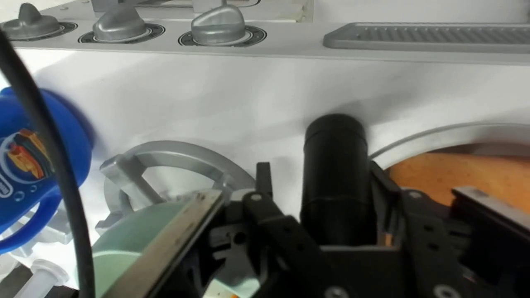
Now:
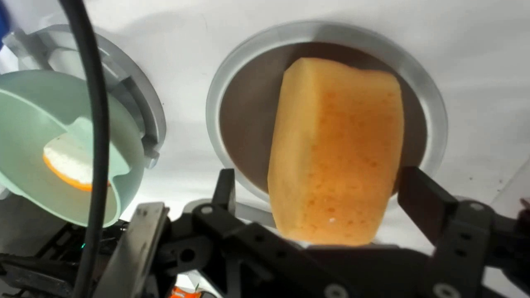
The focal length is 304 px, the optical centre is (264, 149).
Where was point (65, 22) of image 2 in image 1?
[164, 138]
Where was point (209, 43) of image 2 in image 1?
hidden
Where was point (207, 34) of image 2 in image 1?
hidden
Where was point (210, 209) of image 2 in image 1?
on the gripper
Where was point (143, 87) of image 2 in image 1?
hidden
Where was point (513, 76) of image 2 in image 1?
out of view
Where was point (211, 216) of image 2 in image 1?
on the gripper
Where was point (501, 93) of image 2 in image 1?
out of view
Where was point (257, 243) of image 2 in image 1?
on the gripper
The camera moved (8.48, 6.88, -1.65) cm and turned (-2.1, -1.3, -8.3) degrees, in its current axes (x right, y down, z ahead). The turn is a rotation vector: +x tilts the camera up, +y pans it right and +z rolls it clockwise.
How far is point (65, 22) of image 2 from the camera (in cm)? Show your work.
Same point in image 1: (164, 138)
Lens distortion: small
Without the rotation = (164, 138) rotated by (2.1, 1.3, 8.3) degrees = (175, 113)
Shift in x = 175 - 65 = 110 px
Pixels from centre = 175 - 264 = -89 px
Depth = (focal length × move right - pixels from centre × move ahead) / shift = (304 × 8.48 - (-89) × (-1.65)) / 110 = (2577.92 - 146.85) / 110 = 2431.07 / 110 = 22.1 cm
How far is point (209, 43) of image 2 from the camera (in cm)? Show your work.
Same point in image 1: hidden, so can't triangulate
Depth by eye ≈ 19.8 cm
